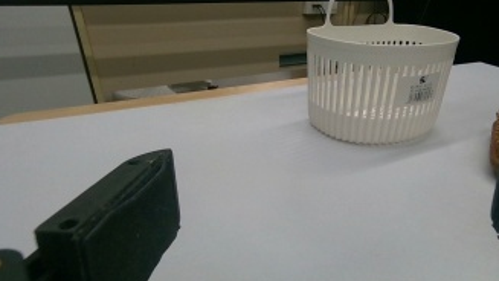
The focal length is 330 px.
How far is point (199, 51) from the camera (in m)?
1.407
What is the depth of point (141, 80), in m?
1.350
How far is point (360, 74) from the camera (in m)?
0.301
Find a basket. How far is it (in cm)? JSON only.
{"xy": [379, 64], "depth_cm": 29.2}
